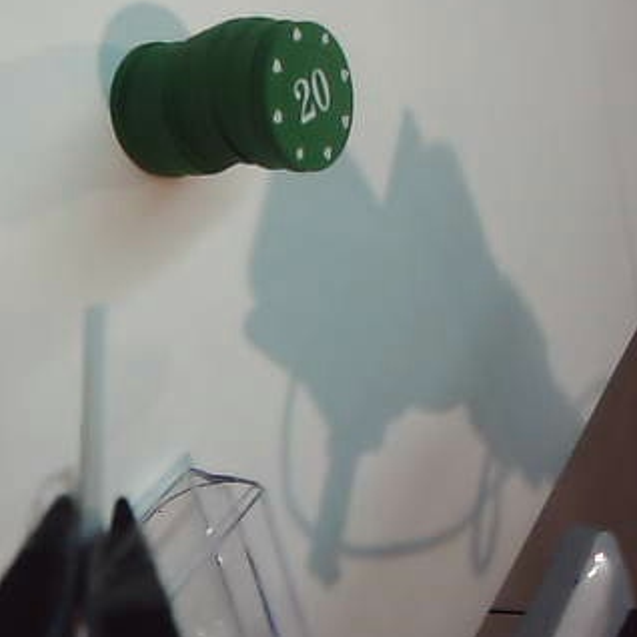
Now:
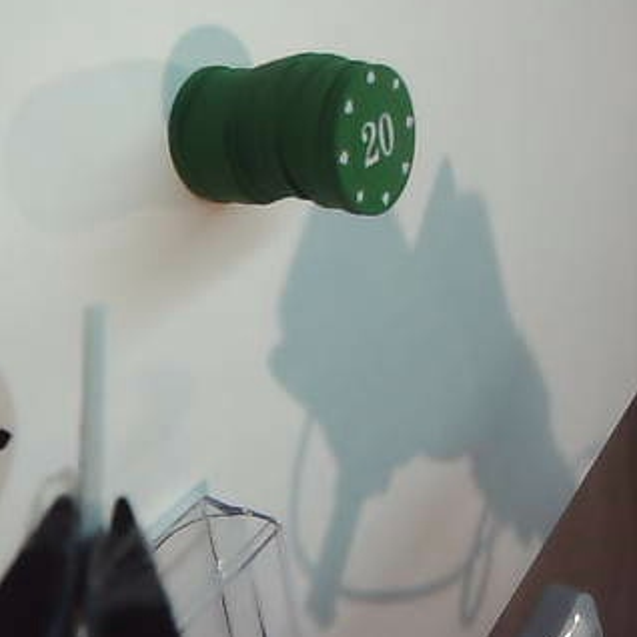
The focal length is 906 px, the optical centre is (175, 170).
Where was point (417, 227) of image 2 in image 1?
[385, 180]
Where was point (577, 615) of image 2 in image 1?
[598, 555]
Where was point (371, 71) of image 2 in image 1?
[297, 28]
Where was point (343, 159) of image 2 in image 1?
[277, 118]
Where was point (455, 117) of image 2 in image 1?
[413, 69]
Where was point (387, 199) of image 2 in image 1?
[330, 154]
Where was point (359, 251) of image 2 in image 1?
[326, 212]
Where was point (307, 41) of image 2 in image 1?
[239, 9]
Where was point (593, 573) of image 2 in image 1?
[625, 509]
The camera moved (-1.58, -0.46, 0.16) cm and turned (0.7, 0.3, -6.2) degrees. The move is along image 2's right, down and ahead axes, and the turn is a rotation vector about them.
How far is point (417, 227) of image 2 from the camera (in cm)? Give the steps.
Same point in image 1: (385, 180)
Lens distortion: small
With the camera's turn undone = (385, 180) rotated by (-0.7, -0.3, 6.2) degrees = (377, 213)
Parallax in x = 377 - 417 = -40 px
Pixels from centre = 377 - 175 = 202 px
Depth = (focal length × move right - pixels from centre × move ahead) / parallax = (906 × (-1.58) - 202 × 0.16) / (-40) = (-1431.48 - 32.32) / (-40) = -1463.8 / (-40) = 36.6 cm
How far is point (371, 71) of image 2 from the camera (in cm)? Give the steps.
Same point in image 1: (297, 28)
Lens distortion: small
With the camera's turn undone = (297, 28) rotated by (-0.7, -0.3, 6.2) degrees = (306, 53)
Parallax in x = 306 - 371 = -65 px
Pixels from centre = 306 - 175 = 131 px
Depth = (focal length × move right - pixels from centre × move ahead) / parallax = (906 × (-1.58) - 131 × 0.16) / (-65) = (-1431.48 - 20.96) / (-65) = -1452.44 / (-65) = 22.3 cm
